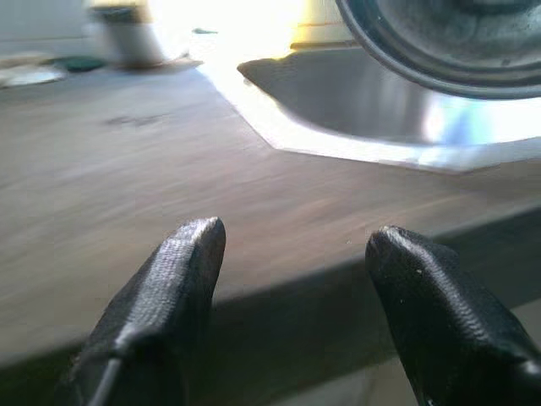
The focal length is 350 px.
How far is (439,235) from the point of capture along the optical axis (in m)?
0.12

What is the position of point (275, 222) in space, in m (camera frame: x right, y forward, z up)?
(0.002, 0.134, -0.007)

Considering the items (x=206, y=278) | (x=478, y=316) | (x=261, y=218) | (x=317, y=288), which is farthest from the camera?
(x=261, y=218)

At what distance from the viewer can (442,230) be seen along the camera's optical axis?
12.7cm

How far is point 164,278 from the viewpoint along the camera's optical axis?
0.07m

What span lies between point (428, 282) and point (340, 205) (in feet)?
0.25

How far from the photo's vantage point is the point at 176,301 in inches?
2.48

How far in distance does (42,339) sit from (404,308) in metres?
0.10

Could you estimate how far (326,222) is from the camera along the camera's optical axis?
13.4 cm

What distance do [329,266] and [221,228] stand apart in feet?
0.13

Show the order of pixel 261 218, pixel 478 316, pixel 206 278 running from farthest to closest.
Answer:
pixel 261 218, pixel 206 278, pixel 478 316

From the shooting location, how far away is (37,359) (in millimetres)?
93

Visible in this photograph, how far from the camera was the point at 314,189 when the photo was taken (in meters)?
0.16

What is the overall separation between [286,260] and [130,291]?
0.197 feet

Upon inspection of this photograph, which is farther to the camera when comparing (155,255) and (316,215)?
(316,215)

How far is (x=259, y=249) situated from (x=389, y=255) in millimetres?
48

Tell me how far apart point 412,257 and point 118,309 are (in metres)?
0.06

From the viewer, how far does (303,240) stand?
0.409 feet

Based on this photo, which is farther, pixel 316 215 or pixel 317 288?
pixel 316 215

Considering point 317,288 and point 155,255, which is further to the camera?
point 317,288

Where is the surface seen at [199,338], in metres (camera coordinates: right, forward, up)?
(-0.015, 0.073, -0.029)

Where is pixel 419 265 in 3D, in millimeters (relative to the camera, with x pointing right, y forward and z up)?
(32, 75, -13)

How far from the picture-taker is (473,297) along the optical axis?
0.06 metres
